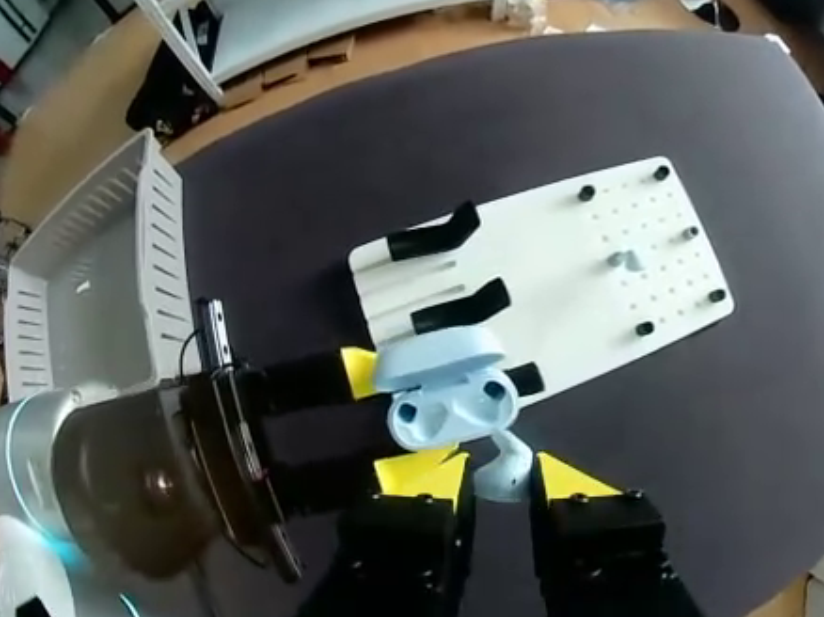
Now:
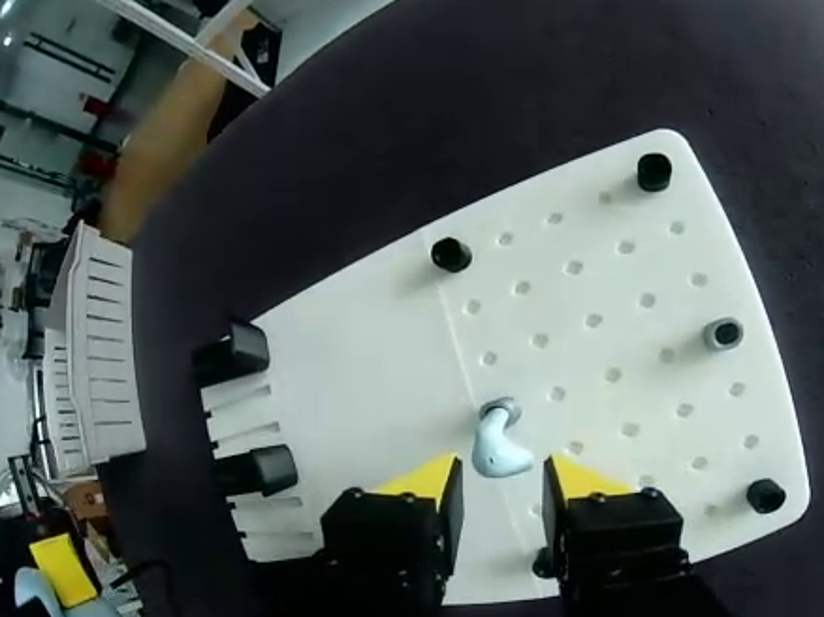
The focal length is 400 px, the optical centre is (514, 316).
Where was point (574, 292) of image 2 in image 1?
[635, 214]
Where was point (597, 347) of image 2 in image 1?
[646, 235]
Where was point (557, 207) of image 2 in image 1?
[624, 181]
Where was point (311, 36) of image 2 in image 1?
[254, 28]
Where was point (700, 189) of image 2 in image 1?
[677, 182]
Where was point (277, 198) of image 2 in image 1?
[437, 148]
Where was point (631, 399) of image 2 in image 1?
[661, 256]
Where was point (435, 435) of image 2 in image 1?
[582, 273]
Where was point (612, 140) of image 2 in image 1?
[639, 157]
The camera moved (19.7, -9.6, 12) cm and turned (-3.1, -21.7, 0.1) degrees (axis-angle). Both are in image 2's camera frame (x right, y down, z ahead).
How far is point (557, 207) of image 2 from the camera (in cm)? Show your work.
Same point in image 1: (624, 181)
Lens distortion: too large to triangulate
Depth by eye ≈ 14.5 cm
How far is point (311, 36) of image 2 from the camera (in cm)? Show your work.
Same point in image 1: (254, 28)
Lens distortion: too large to triangulate
Depth by eye ≈ 108.9 cm
